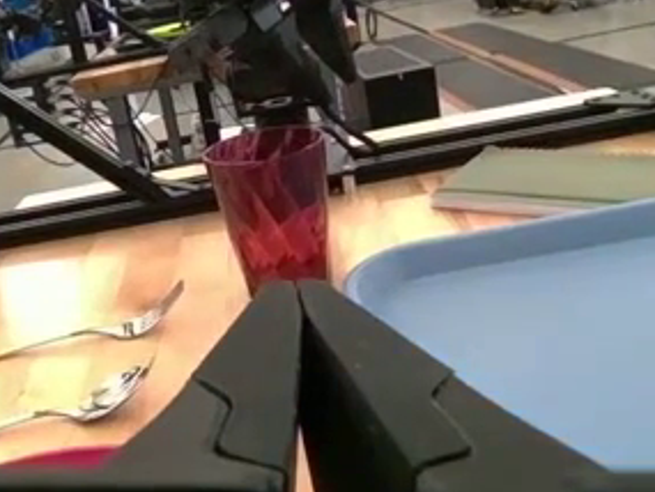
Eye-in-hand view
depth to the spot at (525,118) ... 84.2 centimetres.
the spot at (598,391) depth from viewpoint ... 40.7 centimetres.
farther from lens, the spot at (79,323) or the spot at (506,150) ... The spot at (506,150).
